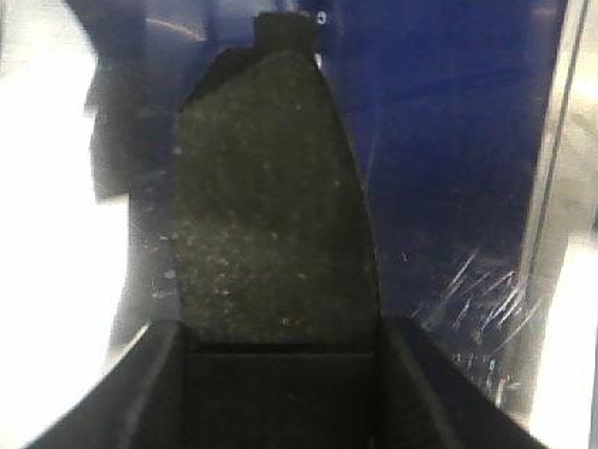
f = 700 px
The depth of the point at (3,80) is 0.528 meters.
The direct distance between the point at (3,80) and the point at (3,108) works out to 0.036 meters.
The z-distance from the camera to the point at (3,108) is 0.504 meters.
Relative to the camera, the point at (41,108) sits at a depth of 0.501 meters.
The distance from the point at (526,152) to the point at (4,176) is 0.327 meters.
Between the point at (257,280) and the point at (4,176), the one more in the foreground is the point at (257,280).
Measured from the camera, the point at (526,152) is 0.422 meters away.
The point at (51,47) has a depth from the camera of 0.553 meters.
